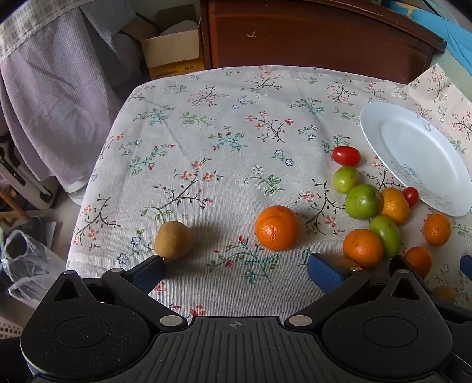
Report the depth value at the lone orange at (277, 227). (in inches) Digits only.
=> 5.7
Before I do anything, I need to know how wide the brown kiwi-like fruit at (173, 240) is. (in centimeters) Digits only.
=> 2.7
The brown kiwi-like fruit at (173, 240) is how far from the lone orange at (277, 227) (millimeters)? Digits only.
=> 70
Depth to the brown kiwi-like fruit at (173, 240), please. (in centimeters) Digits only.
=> 14.2
